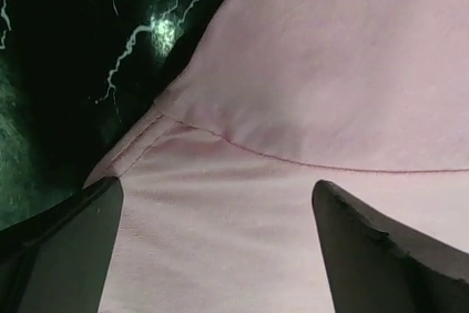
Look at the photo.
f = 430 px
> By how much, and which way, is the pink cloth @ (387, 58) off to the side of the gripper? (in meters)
right: 0.064 meters
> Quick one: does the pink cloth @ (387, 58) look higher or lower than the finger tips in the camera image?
higher
